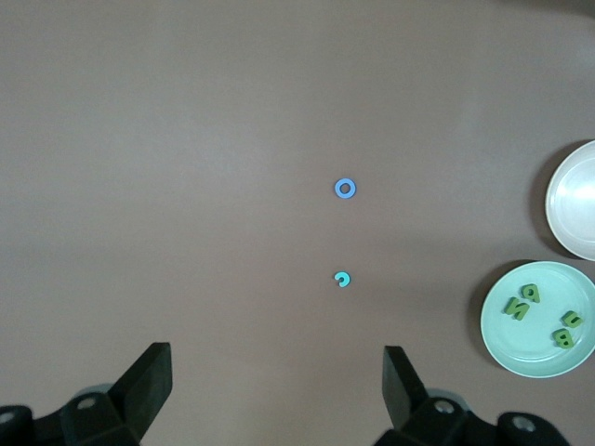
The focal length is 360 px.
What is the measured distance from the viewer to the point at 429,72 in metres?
0.581

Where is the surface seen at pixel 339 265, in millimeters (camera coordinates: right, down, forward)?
(67, 66, 618)

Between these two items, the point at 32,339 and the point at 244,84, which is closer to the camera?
the point at 244,84

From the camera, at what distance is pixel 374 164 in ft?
1.963

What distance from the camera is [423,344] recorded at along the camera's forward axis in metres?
0.627

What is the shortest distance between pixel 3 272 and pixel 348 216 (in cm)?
62.4

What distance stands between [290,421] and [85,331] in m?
0.408

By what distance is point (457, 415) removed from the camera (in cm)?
10.1

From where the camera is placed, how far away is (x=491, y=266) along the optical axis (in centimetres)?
60.8

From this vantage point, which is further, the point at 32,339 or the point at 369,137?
the point at 32,339

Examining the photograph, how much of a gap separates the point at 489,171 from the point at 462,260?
0.155 meters

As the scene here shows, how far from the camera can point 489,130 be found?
0.586 metres

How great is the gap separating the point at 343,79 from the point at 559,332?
1.834ft

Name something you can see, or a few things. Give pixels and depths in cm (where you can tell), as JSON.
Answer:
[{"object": "empty beige plate", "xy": [576, 199], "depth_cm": 58.6}, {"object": "blue ring letter", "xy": [344, 190]}]

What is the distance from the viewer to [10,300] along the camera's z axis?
2.126 feet

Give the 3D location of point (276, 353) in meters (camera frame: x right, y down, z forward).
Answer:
(-0.042, 0.225, 0.639)

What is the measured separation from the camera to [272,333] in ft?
2.086
